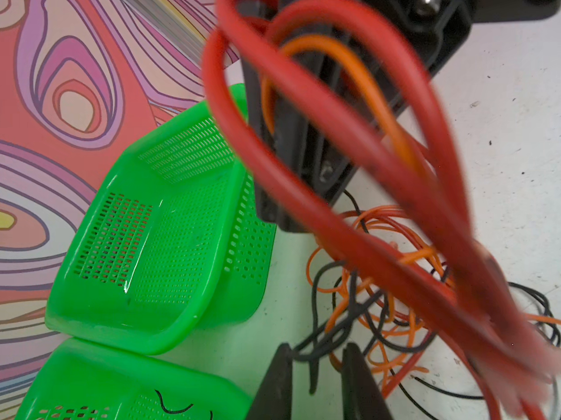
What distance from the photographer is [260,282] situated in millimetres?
317

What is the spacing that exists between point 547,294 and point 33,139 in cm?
64.6

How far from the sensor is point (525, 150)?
0.204 m

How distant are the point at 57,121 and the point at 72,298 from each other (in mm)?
263

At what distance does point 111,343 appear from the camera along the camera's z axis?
298 mm

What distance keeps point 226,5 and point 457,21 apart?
6.9 cm

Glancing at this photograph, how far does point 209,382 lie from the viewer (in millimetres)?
194

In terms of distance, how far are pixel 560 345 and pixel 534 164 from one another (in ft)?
0.372

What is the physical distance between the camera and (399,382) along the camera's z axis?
0.209 meters

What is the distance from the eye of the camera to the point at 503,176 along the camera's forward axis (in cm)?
20.9

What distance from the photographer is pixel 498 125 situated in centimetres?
22.4

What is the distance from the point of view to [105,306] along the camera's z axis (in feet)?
1.608

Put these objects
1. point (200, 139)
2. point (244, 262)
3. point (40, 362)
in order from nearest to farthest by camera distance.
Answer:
point (244, 262)
point (200, 139)
point (40, 362)

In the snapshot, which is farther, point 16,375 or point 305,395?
point 16,375

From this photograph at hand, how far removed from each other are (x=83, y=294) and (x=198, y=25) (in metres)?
0.543

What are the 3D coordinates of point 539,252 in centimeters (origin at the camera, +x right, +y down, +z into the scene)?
(17.0, 2.6, 17.9)

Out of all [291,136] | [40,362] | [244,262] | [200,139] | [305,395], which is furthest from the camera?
[40,362]

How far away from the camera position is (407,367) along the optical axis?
0.677 feet

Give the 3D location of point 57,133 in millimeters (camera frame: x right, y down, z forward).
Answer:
(-351, -117, 522)

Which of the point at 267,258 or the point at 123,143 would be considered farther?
the point at 123,143

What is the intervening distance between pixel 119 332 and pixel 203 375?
138mm

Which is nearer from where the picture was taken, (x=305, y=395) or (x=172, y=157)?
(x=305, y=395)

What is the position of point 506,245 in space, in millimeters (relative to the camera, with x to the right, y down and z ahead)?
(157, 23, 193)
